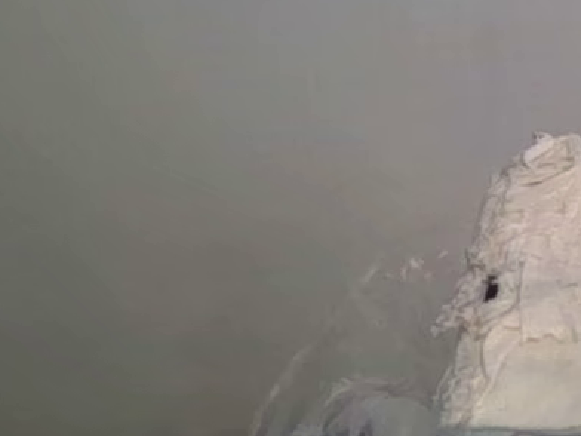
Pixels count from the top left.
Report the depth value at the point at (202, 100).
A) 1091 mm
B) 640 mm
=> B
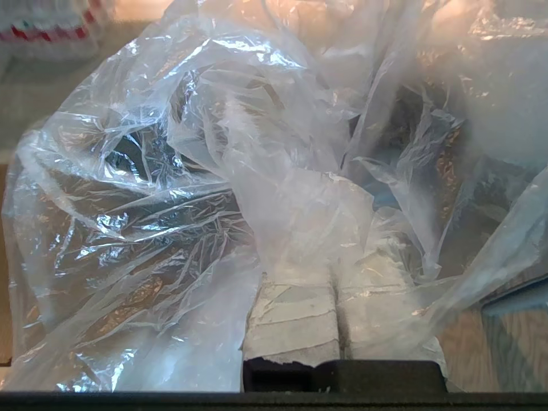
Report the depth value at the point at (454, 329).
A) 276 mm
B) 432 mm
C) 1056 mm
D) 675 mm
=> D
